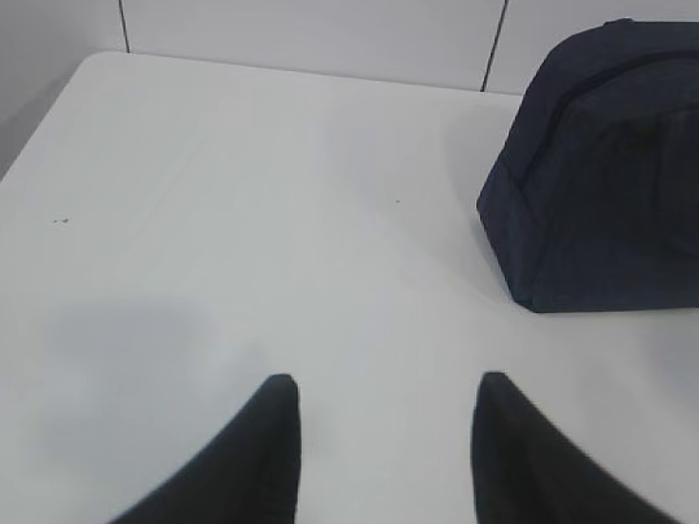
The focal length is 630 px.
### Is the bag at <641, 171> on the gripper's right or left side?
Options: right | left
right

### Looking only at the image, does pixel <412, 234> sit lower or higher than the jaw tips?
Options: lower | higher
higher

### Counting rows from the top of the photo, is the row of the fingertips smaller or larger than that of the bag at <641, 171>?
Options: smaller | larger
larger

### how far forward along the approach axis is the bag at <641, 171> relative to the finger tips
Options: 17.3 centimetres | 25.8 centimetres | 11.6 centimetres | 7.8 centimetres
25.8 centimetres

